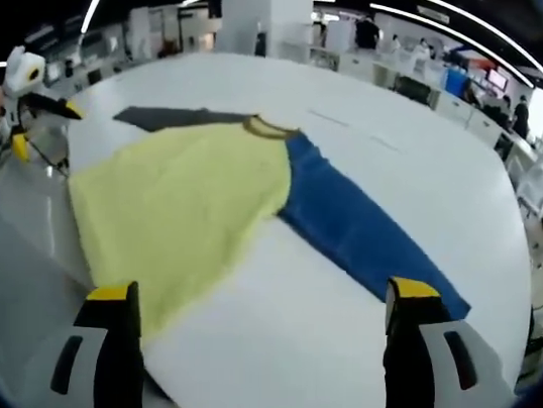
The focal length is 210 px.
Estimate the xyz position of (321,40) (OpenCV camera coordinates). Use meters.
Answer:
(0.643, -1.983, 2.024)

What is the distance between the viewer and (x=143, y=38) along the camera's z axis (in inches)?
138.49

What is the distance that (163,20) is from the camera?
3496 mm

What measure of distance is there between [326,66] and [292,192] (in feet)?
11.323

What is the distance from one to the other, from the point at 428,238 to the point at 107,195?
1.706 ft

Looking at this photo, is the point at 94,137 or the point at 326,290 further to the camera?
the point at 94,137

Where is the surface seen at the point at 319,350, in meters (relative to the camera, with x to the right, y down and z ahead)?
(0.047, 0.142, 0.168)

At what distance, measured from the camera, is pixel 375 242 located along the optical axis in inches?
9.98

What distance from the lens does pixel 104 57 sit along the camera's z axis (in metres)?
3.069

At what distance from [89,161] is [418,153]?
78.4 centimetres

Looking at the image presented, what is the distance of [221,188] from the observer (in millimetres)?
313

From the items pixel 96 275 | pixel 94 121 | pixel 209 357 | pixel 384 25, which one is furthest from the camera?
pixel 384 25

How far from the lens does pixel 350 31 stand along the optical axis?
1.709m

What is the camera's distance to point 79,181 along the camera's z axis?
30.4cm

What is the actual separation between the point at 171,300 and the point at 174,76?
1.050m

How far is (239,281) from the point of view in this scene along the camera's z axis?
0.713 ft

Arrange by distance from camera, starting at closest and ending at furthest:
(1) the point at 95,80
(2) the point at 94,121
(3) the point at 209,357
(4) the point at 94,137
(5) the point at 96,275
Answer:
1. (3) the point at 209,357
2. (5) the point at 96,275
3. (4) the point at 94,137
4. (2) the point at 94,121
5. (1) the point at 95,80

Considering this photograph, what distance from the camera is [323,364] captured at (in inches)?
6.21

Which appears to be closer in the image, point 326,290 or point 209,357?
point 209,357

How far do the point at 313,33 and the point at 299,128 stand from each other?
2.535 meters

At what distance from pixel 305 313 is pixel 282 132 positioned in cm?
34.8

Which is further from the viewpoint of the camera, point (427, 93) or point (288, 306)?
point (427, 93)

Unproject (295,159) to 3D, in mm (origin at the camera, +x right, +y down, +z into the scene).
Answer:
(42, -78, 367)
